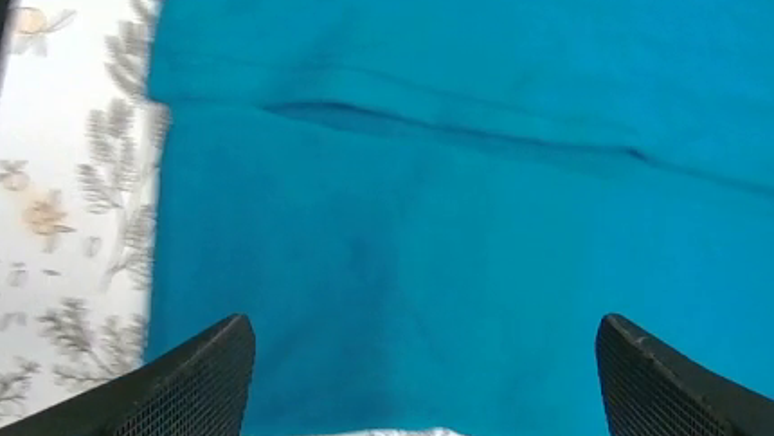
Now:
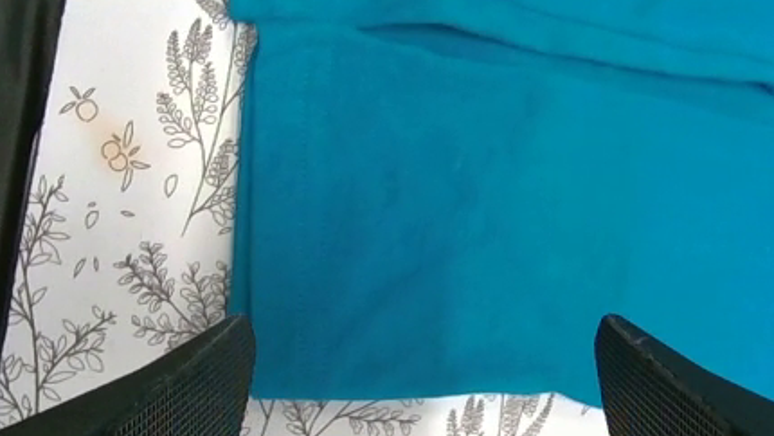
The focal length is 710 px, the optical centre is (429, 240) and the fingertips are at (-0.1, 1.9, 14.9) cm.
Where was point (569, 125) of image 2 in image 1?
[457, 188]
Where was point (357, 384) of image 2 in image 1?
[264, 424]
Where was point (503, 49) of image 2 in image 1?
[394, 123]
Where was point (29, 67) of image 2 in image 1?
out of view
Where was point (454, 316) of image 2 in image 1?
[354, 360]
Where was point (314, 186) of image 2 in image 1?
[223, 246]
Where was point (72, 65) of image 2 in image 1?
[4, 141]
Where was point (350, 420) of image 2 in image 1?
out of view
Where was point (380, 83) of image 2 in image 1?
[284, 155]
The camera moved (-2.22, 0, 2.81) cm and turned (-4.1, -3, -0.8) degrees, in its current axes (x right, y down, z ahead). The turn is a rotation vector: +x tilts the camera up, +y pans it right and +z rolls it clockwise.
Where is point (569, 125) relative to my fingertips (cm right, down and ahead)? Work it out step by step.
Match in image 1: (457, 188)
Lens distortion: small
Corrected for the turn = (457, 188) rotated by (4.1, 3, 0.8) degrees = (496, 137)
Disparity in x = 496 − 569 = -73 px
Pixels from centre = 496 − 429 = 67 px
Depth = (focal length × move right − pixels from centre × move ahead) / disparity = (710 × (-2.22) − 67 × 2.81) / (-73) = (-1576.2 − 188.27) / (-73) = -1764.47 / (-73) = 24.2 cm
Right of the camera = (x − centre x) × depth / focal length = (569 − 429) × 24.2 / 710 = 4.8 cm
Down from the camera = (y − centre y) × depth / focal length = (125 − 240) × 24.2 / 710 = -3.9 cm
From the fingertips = (right, down, depth) − fingertips = (4.8, -3.9, 24.2) − (-0.1, 1.9, 14.9) = (4.9, -5.8, 9.3) cm
Between the fingers? no
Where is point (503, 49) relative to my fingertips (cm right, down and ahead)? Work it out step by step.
Match in image 1: (394, 123)
Lens distortion: small
Corrected for the turn = (394, 123) rotated by (4.1, 3, 0.8) degrees = (433, 70)
Disparity in x = 433 − 503 = -70 px
Pixels from centre = 433 − 429 = 4 px
Depth = (focal length × move right − pixels from centre × move ahead) / disparity = (710 × (-2.22) − 4 × 2.81) / (-70) = (-1576.2 − 11.24) / (-70) = -1587.44 / (-70) = 22.7 cm
Right of the camera = (x − centre x) × depth / focal length = (503 − 429) × 22.7 / 710 = 2.4 cm
Down from the camera = (y − centre y) × depth / focal length = (49 − 240) × 22.7 / 710 = -6.1 cm
From the fingertips = (right, down, depth) − fingertips = (2.4, -6.1, 22.7) − (-0.1, 1.9, 14.9) = (2.5, -8.0, 7.8) cm
Between the fingers? no
